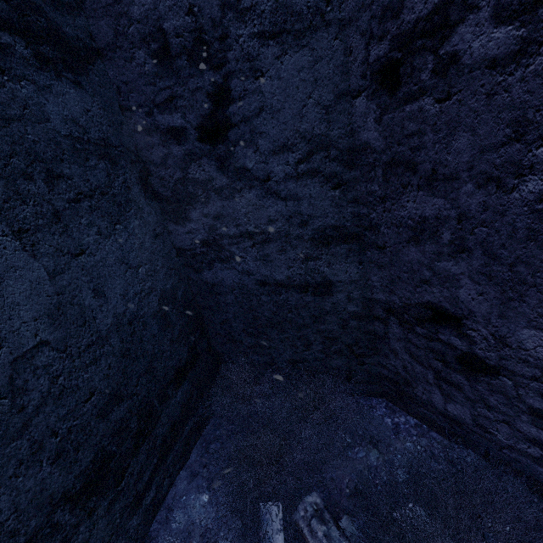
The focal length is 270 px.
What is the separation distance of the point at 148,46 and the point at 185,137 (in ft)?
2.21

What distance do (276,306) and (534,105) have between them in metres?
2.24

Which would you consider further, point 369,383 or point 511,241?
point 369,383

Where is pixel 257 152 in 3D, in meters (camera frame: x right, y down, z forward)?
(-0.11, -0.97, 2.21)

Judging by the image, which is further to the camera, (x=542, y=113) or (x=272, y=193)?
(x=272, y=193)

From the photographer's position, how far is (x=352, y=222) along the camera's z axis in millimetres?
2217

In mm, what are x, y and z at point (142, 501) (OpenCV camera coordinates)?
(-1030, 1846, 2176)

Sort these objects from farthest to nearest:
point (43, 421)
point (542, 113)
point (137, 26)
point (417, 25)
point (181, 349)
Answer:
1. point (181, 349)
2. point (137, 26)
3. point (43, 421)
4. point (417, 25)
5. point (542, 113)

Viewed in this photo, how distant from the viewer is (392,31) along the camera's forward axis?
5.02ft

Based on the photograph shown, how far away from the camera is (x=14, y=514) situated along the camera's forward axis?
1.45m

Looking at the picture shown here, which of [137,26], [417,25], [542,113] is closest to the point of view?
[542,113]

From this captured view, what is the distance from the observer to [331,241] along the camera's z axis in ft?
7.66

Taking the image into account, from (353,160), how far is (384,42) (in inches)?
26.6

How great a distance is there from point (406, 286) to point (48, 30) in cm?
313

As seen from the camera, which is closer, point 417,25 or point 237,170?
point 417,25

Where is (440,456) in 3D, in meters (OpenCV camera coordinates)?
(1.26, 1.38, 2.02)

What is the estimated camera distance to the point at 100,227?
2.08 metres

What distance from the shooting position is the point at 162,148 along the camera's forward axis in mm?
2432

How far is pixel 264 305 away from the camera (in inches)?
112

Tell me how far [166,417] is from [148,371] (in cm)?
51

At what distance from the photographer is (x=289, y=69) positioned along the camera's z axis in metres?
1.90

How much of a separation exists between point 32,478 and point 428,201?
9.33 ft

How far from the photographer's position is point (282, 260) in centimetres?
255
